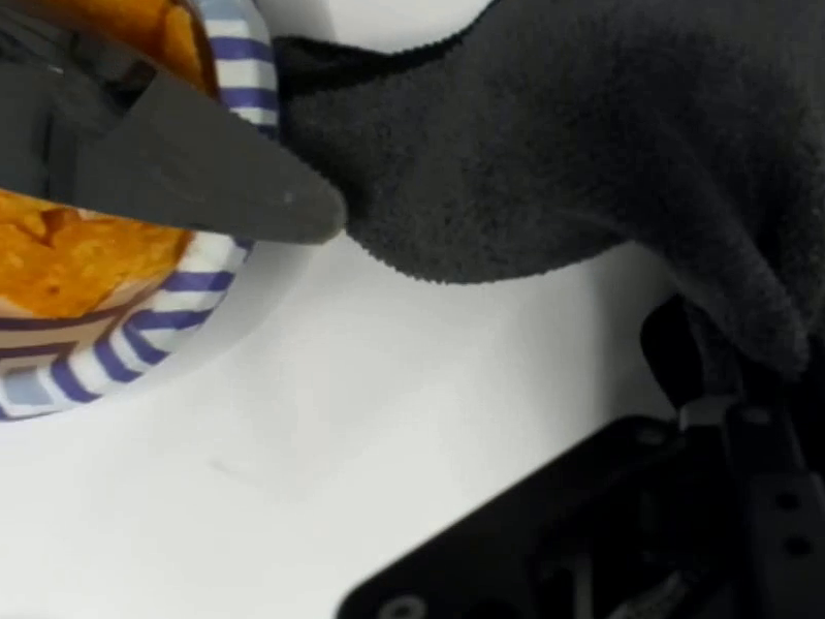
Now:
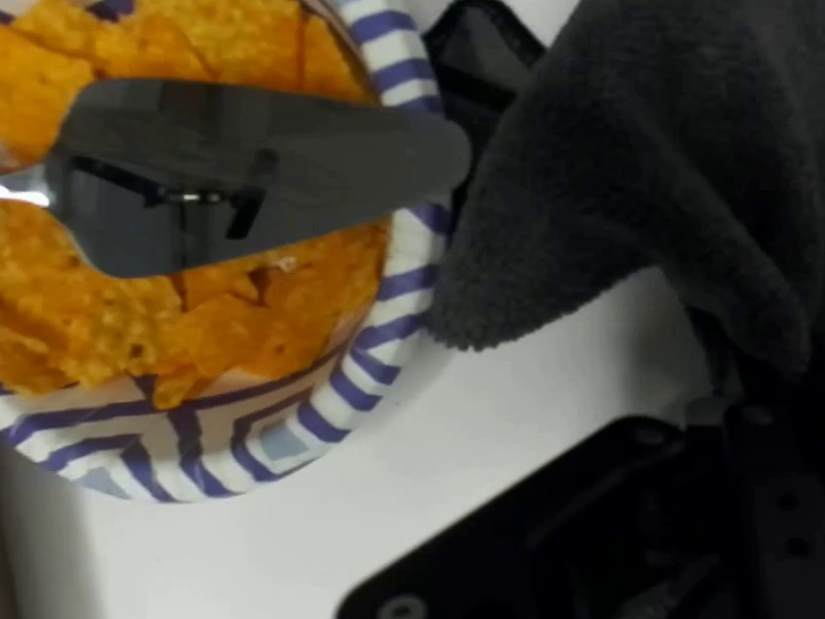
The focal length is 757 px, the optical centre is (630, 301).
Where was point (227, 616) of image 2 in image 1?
out of view
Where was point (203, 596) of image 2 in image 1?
out of view
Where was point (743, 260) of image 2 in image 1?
moved
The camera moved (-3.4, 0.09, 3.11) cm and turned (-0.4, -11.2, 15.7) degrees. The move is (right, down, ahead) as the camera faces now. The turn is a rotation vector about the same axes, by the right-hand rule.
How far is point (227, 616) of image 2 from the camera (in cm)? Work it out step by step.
Match in image 1: out of view, so can't triangulate
Estimated depth ~ 22.0 cm
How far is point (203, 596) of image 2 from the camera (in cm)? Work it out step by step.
Match in image 1: out of view, so can't triangulate
Estimated depth ~ 22.0 cm
